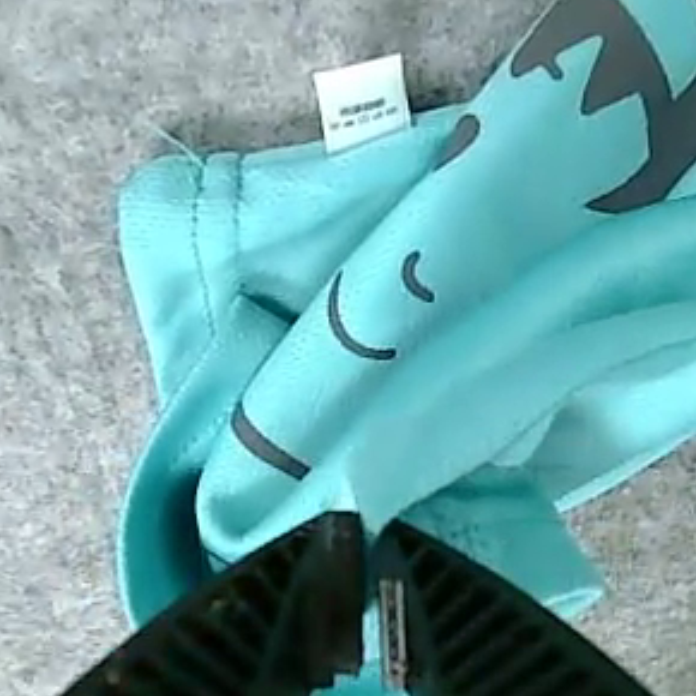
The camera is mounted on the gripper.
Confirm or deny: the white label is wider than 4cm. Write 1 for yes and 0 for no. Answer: 0
